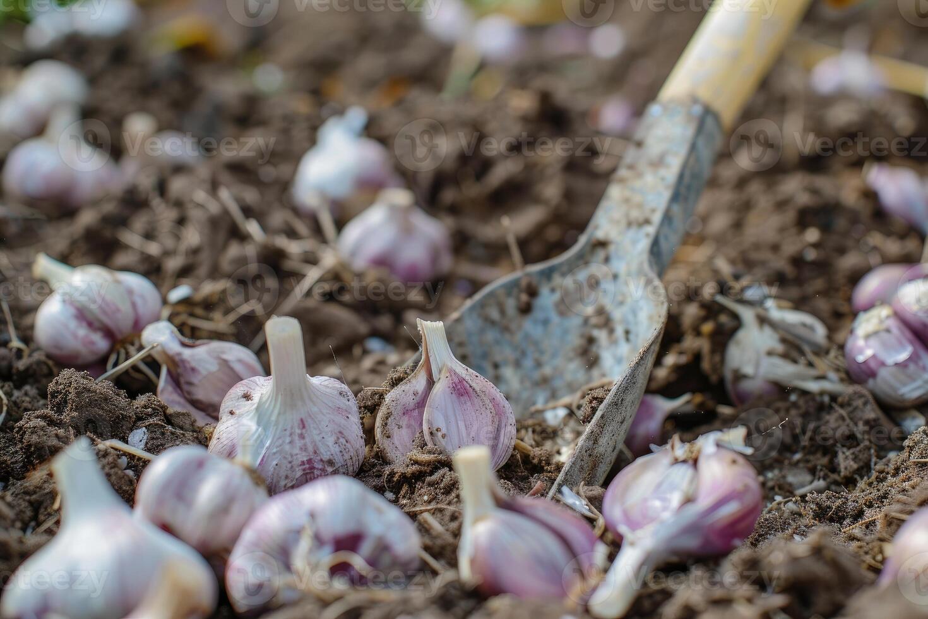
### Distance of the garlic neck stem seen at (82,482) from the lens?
33.4 centimetres

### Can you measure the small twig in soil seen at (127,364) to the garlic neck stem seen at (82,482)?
11.5 centimetres

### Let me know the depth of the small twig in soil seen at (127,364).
44.4 centimetres

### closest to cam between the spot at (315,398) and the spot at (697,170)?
the spot at (315,398)

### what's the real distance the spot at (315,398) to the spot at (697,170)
22.3 centimetres

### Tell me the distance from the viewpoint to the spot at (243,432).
39.1 centimetres

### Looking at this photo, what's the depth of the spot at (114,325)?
46.4 centimetres

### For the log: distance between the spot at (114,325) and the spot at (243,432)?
10.5 centimetres

